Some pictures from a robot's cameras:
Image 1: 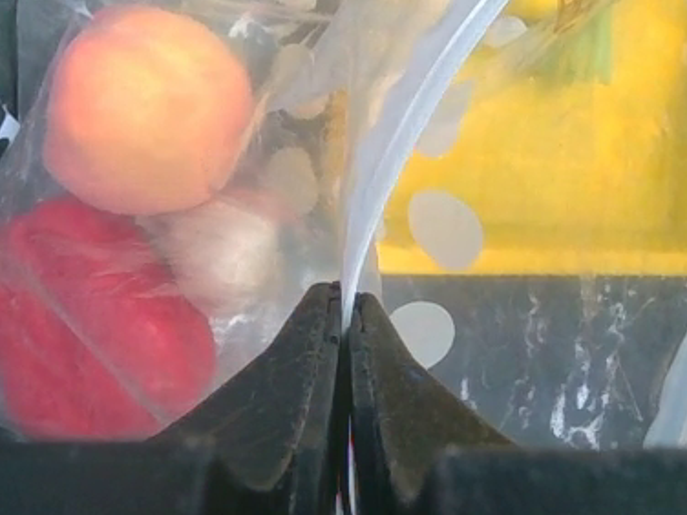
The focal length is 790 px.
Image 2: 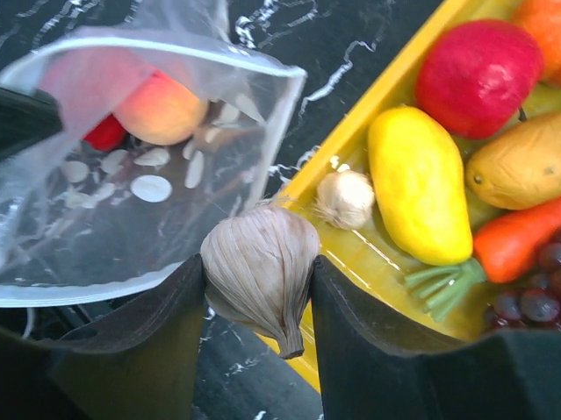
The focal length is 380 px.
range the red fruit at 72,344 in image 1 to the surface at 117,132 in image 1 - 78 mm
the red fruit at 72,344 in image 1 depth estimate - 287 mm
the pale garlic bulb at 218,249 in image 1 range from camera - 281 mm
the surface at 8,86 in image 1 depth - 306 mm
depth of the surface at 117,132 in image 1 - 273 mm
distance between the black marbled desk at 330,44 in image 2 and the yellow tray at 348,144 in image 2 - 115 mm
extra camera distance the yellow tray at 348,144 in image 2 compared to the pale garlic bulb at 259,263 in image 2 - 150 mm
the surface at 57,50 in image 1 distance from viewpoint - 302 mm
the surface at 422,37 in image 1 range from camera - 139 mm
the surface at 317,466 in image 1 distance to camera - 80 mm
